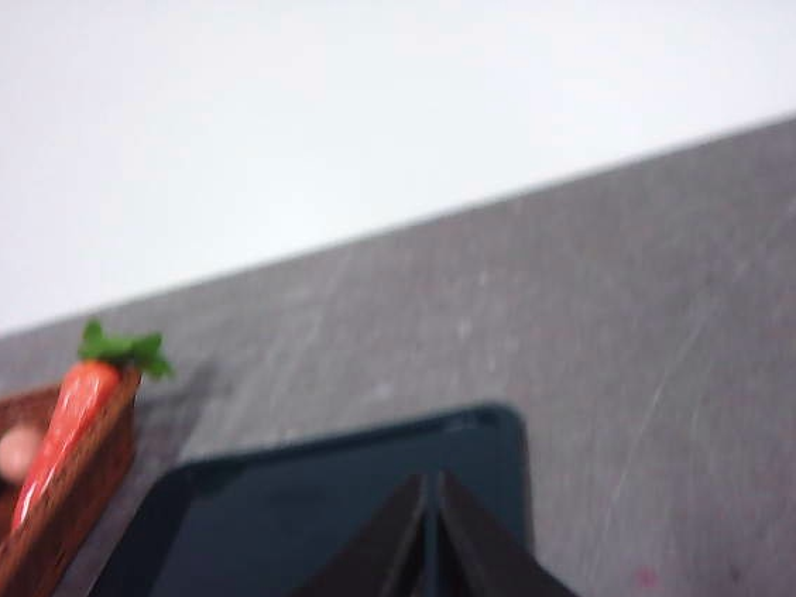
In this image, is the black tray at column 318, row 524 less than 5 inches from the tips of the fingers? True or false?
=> false
